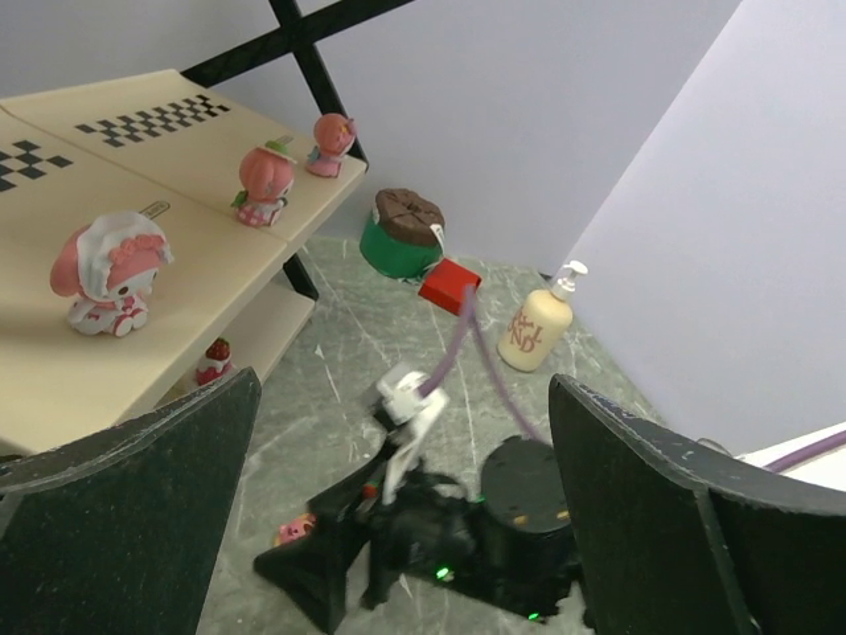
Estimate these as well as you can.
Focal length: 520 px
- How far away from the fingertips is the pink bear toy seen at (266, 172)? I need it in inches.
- 10.6 inches.
